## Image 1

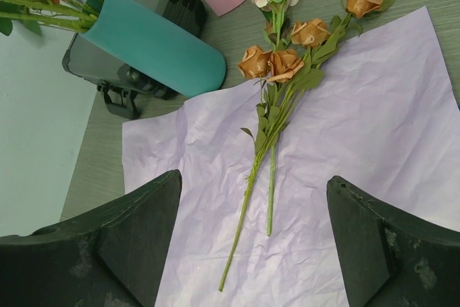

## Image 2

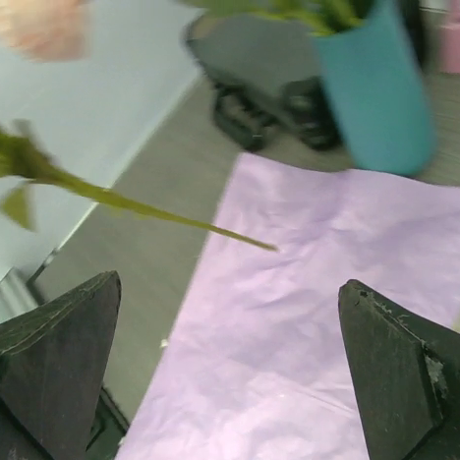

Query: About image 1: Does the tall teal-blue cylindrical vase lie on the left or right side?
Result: left
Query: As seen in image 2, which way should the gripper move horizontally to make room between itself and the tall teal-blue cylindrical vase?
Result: left
